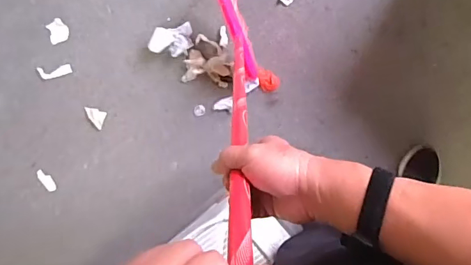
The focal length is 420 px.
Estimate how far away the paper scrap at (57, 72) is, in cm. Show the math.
Edges: (38, 73), (72, 69)
Actual size ≈ 11.9 cm
Apparent size = √((72 - 38)² + (73 - 69)²) = 34 px
Distance = focal length × actual size / apparent size = 420 × 11.9 / 34 = 147.0 cm
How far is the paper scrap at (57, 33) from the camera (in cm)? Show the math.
Edges: (54, 18), (62, 42)
Actual size ≈ 8.6 cm
Apparent size = √((62 - 54)² + (42 - 18)²) = 25 px
Distance = focal length × actual size / apparent size = 420 × 8.6 / 25 = 144.5 cm
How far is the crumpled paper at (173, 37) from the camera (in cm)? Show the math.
Edges: (147, 45), (192, 44)
Actual size ≈ 14.7 cm
Apparent size = √((192 - 147)² + (45 - 44)²) = 45 px
Distance = focal length × actual size / apparent size = 420 × 14.7 / 45 = 137.2 cm
